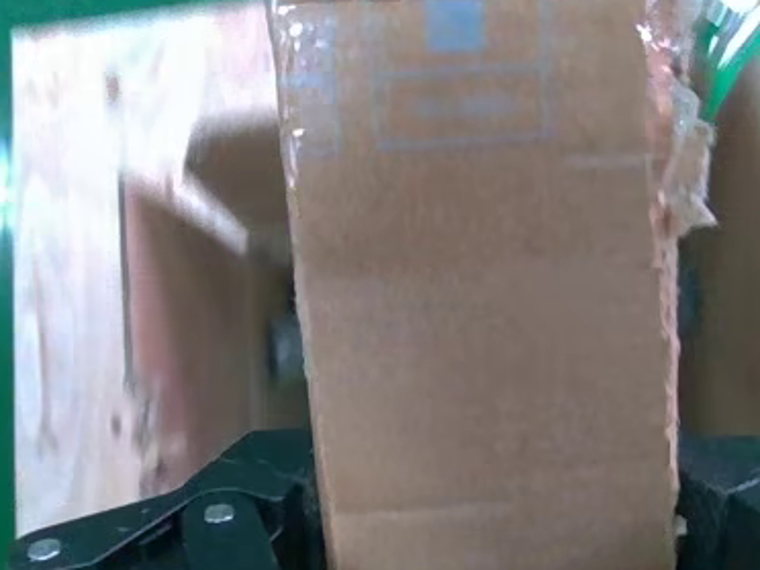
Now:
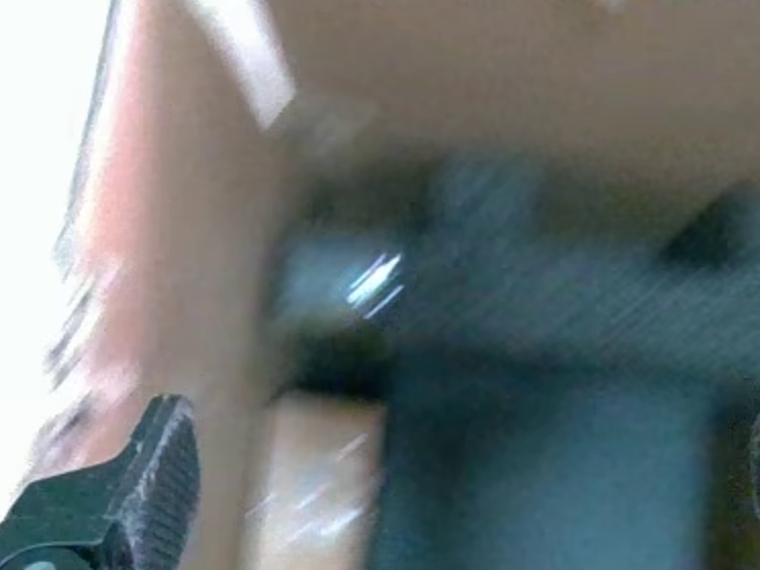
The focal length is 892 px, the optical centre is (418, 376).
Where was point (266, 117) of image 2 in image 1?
[237, 246]
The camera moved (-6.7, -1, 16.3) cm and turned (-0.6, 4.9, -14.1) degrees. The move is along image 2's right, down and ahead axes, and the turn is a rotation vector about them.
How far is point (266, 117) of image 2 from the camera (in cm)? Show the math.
In image 1: (237, 246)
Lens distortion: small
With the camera's turn undone = (237, 246) rotated by (0.6, -4.9, 14.1) degrees = (196, 183)
Parallax in x = 196 − 266 = -70 px
Pixels from centre = 196 − 418 = -222 px
Depth = (focal length × move right − pixels from centre × move ahead) ÷ parallax = (892 × (-6.7) − (-222) × 16.3) ÷ (-70) = (-5976.4 − (-3618.6)) ÷ (-70) = -2357.8 ÷ (-70) = 33.7 cm
